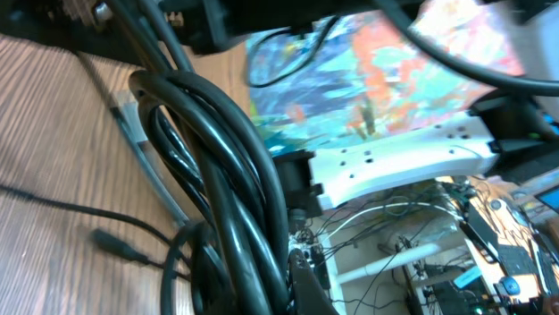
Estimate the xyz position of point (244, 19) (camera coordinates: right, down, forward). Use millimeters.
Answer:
(-18, -69, 145)

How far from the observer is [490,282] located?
3.475ft

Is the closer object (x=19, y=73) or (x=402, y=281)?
(x=19, y=73)

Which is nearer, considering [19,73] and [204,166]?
[204,166]

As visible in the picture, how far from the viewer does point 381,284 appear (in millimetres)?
2049

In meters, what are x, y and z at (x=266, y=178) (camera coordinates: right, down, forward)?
(-0.004, 0.006, 0.082)

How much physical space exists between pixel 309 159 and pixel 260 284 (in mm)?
285

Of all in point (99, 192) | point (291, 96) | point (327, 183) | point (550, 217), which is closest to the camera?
point (327, 183)

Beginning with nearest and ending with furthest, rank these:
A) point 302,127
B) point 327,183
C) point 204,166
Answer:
point 204,166 → point 327,183 → point 302,127

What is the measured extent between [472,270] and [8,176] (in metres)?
1.294

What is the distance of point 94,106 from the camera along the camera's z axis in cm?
40.1

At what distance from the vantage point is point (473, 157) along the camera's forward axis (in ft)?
1.010

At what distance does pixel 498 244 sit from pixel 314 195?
4.370 ft

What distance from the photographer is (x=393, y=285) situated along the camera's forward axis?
7.025 feet

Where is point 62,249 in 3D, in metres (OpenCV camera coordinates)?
(-0.227, 0.095, 0.299)

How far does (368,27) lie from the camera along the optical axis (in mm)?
815

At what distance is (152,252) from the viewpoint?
35.4 cm

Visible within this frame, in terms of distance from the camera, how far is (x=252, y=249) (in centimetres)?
7.5

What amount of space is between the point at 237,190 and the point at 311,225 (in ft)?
5.799

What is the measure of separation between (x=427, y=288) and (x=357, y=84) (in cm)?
207.7

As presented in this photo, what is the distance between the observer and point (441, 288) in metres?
2.316

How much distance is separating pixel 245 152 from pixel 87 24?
10.3cm
